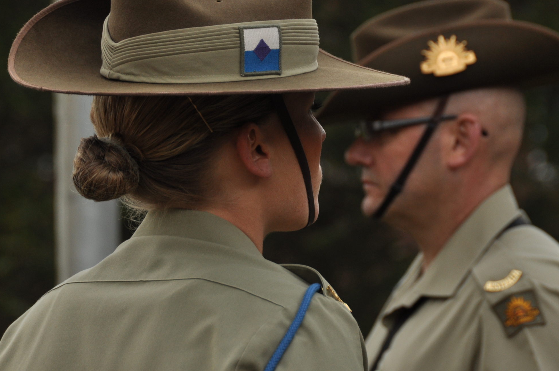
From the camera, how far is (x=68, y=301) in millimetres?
2907

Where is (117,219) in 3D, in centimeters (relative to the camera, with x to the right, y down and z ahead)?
(-69, 14, 622)

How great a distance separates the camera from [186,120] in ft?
9.60

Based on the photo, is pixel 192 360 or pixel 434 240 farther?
pixel 434 240

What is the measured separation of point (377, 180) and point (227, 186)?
2852 millimetres

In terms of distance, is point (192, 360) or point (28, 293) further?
point (28, 293)

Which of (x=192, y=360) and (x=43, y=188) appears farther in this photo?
(x=43, y=188)

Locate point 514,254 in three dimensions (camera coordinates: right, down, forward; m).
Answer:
(0.81, 0.24, 5.03)

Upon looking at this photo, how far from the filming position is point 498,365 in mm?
4553

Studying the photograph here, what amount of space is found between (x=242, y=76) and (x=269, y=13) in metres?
0.17

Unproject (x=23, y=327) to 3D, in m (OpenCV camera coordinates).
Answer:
(-0.53, 0.29, 3.04)

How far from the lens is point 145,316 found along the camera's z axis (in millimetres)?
2707

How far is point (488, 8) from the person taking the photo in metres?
5.87

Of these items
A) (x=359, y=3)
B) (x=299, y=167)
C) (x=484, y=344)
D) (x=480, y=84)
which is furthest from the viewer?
(x=359, y=3)

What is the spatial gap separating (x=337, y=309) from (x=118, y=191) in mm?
496

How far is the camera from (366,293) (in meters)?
11.6

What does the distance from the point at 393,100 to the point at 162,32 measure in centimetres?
289

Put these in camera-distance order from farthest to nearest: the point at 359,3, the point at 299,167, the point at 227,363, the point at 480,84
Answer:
the point at 359,3, the point at 480,84, the point at 299,167, the point at 227,363

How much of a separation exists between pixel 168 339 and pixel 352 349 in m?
0.34

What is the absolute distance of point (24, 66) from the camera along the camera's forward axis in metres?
3.21

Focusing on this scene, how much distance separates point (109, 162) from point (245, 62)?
34 centimetres

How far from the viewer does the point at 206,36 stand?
2.93 m

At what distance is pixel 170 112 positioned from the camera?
2936mm
